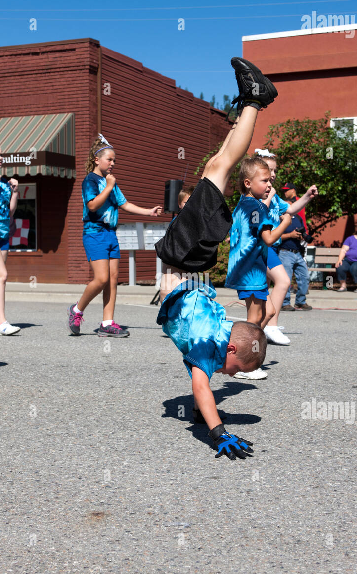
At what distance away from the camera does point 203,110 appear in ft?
86.1

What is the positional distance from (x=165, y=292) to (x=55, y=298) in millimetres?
11818

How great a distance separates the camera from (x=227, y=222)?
13.1 feet

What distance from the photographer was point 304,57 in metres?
21.3

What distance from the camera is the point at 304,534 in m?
2.85

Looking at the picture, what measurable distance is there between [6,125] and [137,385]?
15708 millimetres

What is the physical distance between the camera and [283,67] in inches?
848

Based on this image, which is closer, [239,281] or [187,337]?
[187,337]

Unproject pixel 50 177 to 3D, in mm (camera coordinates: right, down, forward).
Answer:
(-3474, -2968, 19880)

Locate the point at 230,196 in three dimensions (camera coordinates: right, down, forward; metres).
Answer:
(1.55, -2.69, 21.69)

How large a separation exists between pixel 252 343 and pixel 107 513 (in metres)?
1.31

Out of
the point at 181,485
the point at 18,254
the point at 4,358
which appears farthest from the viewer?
the point at 18,254

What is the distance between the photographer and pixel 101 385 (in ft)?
18.7

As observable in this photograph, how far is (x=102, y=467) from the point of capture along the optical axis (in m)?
3.68

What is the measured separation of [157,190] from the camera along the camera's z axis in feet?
76.1

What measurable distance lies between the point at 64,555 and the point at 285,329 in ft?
23.3

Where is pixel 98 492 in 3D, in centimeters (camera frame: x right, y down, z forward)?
(-37, 94, 333)

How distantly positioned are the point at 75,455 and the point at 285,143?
15.3 metres

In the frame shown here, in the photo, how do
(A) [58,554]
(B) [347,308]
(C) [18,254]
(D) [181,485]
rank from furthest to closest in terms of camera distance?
(C) [18,254], (B) [347,308], (D) [181,485], (A) [58,554]

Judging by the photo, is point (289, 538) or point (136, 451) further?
point (136, 451)

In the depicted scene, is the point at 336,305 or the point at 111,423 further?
the point at 336,305

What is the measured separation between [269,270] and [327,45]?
1581 cm

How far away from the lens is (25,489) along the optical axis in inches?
133
